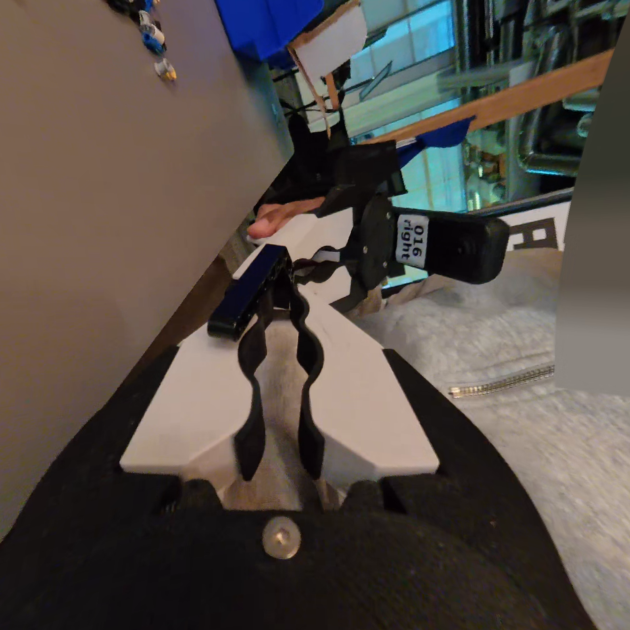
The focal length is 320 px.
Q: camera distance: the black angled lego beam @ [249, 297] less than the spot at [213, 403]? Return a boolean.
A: False
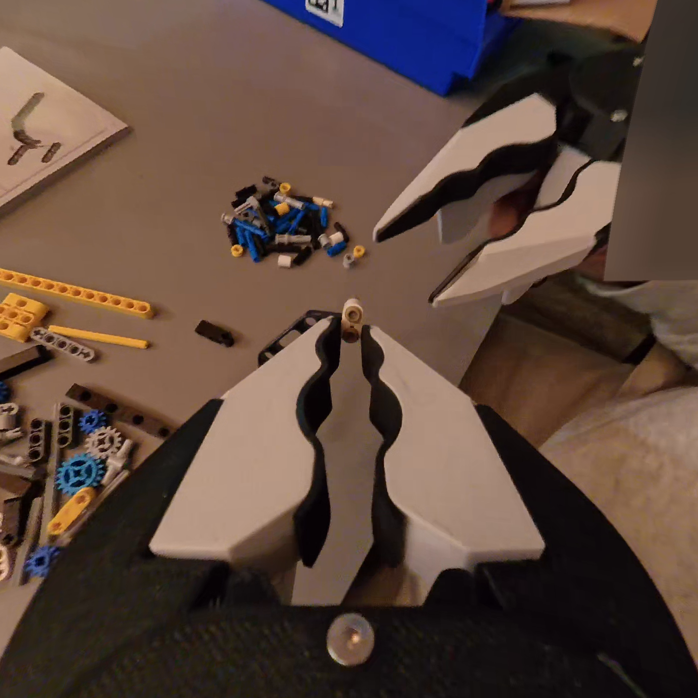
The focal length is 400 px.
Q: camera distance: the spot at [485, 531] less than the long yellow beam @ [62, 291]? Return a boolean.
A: True
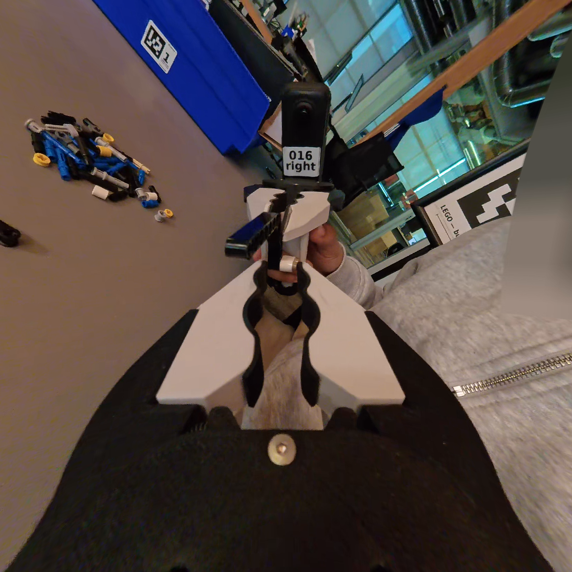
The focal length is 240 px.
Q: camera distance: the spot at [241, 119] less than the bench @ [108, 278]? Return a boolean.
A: False
